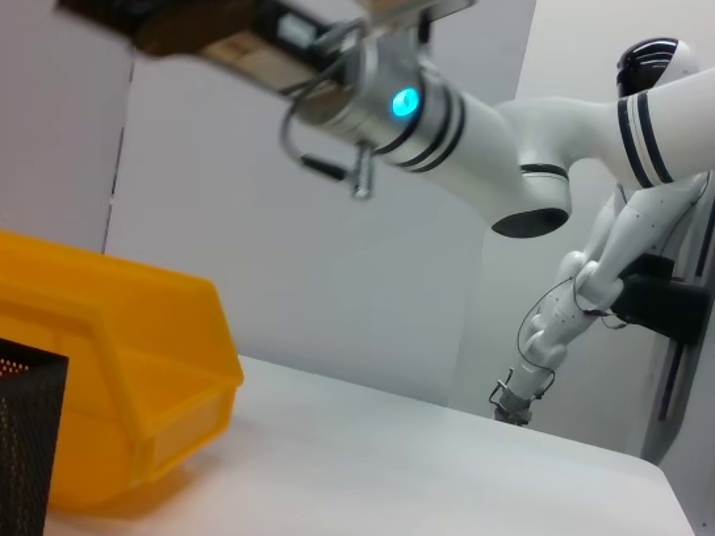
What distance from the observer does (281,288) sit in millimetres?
867

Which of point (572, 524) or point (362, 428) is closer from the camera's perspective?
point (572, 524)

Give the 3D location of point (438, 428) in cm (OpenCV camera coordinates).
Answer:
(7.3, 14.6, 72.8)

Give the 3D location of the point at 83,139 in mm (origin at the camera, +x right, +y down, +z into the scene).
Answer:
(-272, -127, 796)

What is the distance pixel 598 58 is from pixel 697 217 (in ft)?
2.131

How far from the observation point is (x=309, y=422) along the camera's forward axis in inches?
26.50

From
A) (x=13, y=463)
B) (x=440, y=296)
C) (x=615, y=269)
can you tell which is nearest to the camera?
(x=13, y=463)

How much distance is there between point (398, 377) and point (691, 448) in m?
1.420

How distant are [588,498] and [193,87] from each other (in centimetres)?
56.0

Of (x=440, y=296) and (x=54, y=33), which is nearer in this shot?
(x=54, y=33)

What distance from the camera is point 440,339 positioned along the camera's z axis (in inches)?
33.57

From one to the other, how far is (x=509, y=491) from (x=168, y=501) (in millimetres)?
264

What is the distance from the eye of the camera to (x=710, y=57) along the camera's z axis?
2.386 metres

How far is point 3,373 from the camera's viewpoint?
1.169 feet

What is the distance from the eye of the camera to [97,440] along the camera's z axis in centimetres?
42.3

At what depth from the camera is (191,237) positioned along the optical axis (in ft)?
2.863

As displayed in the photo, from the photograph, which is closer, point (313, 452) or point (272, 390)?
point (313, 452)

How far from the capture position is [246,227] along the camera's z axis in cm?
86.5

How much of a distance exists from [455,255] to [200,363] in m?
0.374

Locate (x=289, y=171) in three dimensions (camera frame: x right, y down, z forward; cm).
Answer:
(-7.2, -10.3, 85.3)

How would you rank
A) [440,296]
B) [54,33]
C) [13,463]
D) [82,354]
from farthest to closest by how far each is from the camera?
[440,296] → [54,33] → [82,354] → [13,463]

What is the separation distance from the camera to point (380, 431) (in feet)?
2.253

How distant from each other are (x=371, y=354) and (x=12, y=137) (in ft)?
1.348
